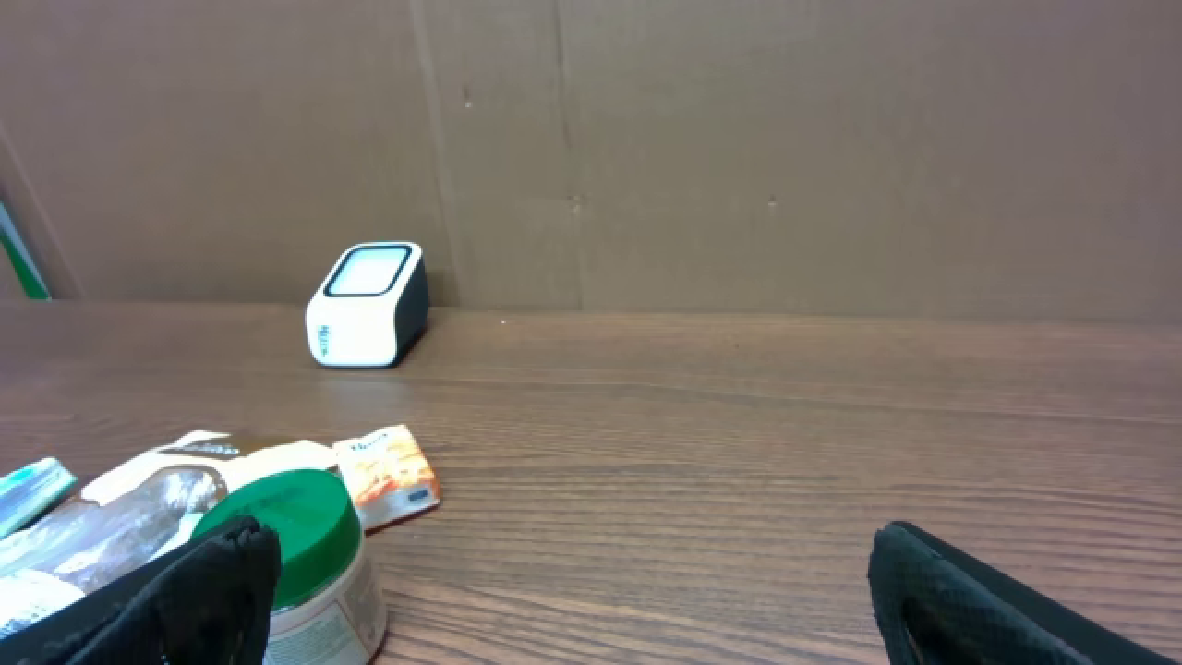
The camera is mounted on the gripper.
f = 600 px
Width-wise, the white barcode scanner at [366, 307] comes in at 4.4in.
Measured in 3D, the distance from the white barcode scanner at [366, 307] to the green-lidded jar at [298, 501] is 11.9in.
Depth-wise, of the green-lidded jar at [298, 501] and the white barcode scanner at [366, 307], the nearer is the green-lidded jar.
